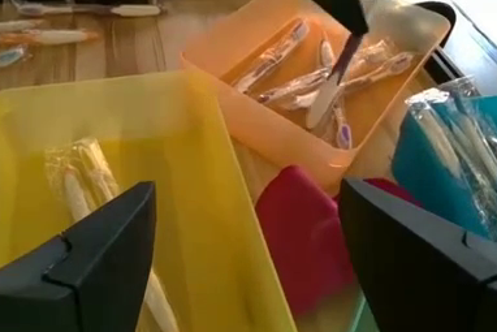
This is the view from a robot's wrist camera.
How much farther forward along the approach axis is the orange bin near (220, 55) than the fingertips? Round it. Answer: I'd say 34 centimeters.
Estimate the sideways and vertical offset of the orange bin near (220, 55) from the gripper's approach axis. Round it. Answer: Shift 1 centimeter to the left and 3 centimeters down.
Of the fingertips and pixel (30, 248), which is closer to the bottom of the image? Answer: Pixel (30, 248) is nearer the bottom of the image than the fingertips.
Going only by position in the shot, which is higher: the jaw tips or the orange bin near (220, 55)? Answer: In the shot, the orange bin near (220, 55) appears higher than the jaw tips.
